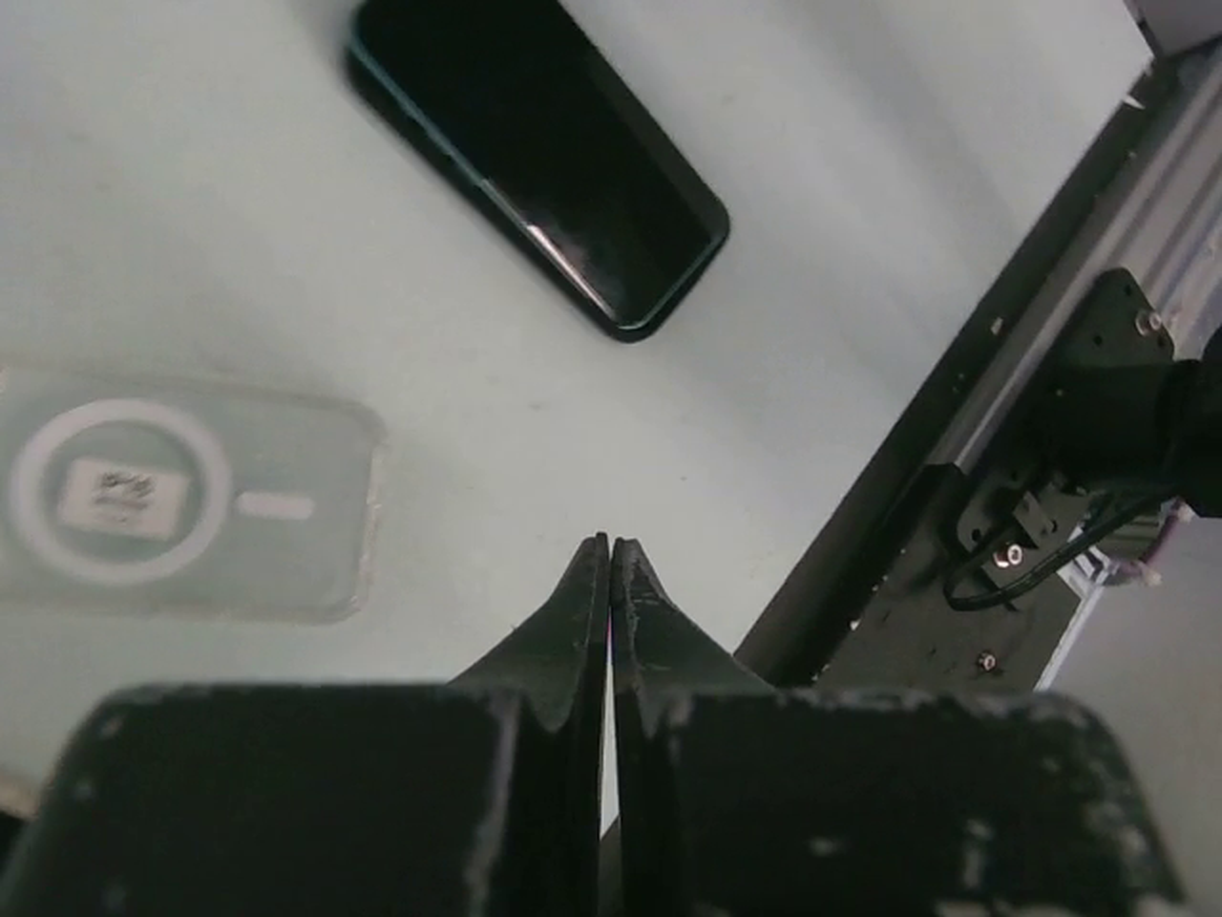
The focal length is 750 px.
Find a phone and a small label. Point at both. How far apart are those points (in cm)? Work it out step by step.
Phone: pixel (493, 86), depth: about 27.2 cm
Small label: pixel (107, 497), depth: about 22.3 cm
Gap across the image: about 18.4 cm
Depth gap = 27.2 - 22.3 = 4.9 cm
Total distance = sqrt(gap across the image^2 + depth gap^2) = sqrt(18.4^2 + 4.9^2) = 19.0 cm
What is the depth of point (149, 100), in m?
0.236
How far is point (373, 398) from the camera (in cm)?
26.2
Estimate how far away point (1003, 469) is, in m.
0.375
